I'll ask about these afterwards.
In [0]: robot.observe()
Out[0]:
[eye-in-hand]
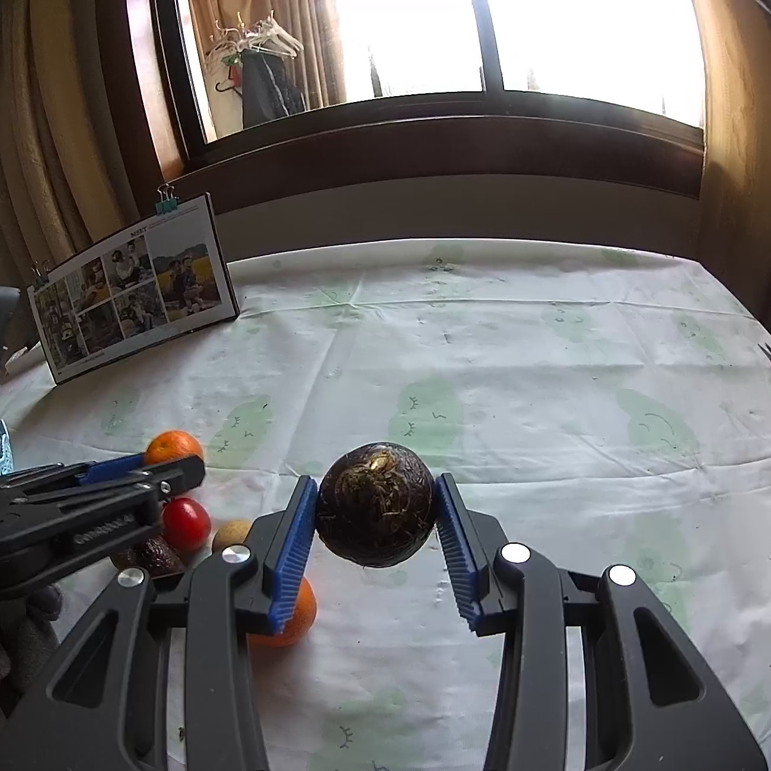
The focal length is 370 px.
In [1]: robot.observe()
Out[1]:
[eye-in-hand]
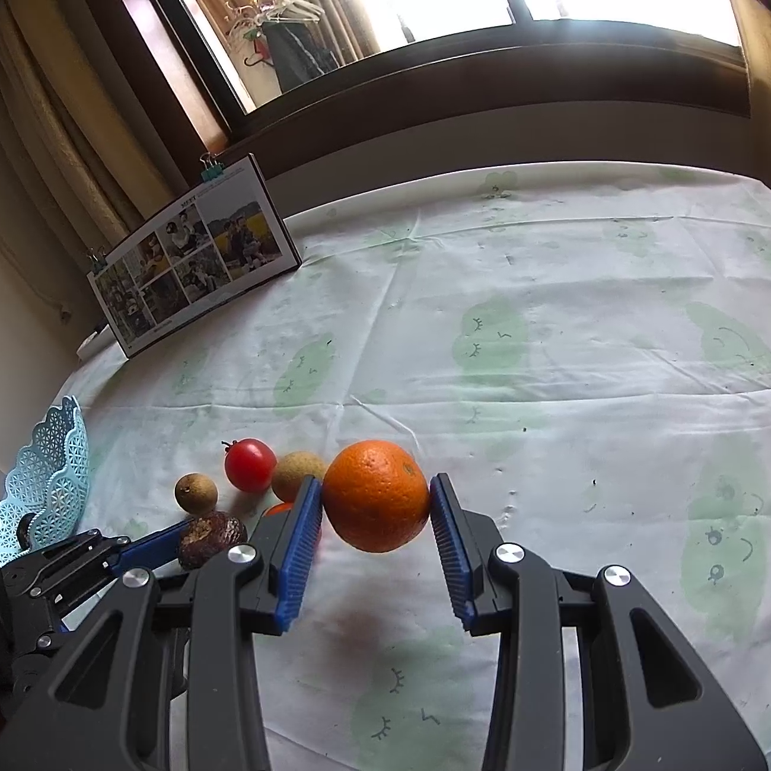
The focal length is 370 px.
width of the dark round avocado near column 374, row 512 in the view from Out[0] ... 3.6 cm
